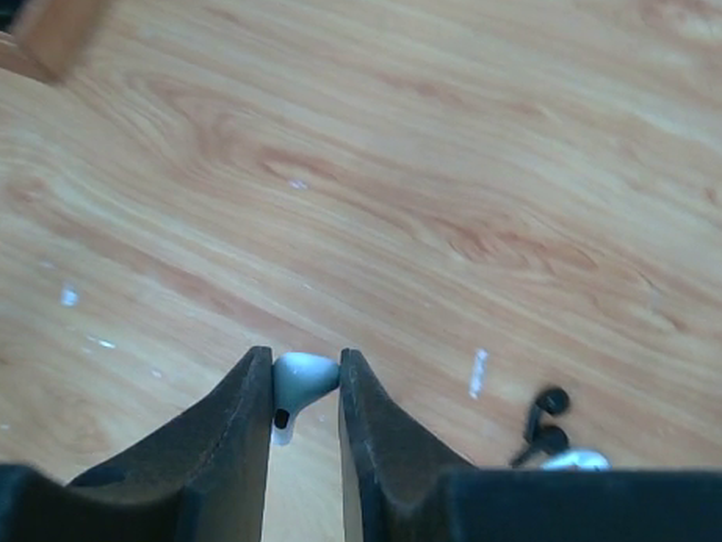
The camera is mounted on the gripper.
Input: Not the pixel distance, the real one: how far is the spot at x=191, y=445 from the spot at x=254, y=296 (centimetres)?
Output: 27.8cm.
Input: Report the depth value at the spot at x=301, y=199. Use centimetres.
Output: 37.6cm.
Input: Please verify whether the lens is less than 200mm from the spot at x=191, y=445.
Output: Yep.
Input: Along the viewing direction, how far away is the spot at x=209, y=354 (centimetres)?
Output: 35.4cm.
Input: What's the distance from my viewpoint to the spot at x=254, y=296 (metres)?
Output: 0.361m.
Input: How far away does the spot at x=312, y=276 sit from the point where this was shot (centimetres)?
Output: 36.1cm.
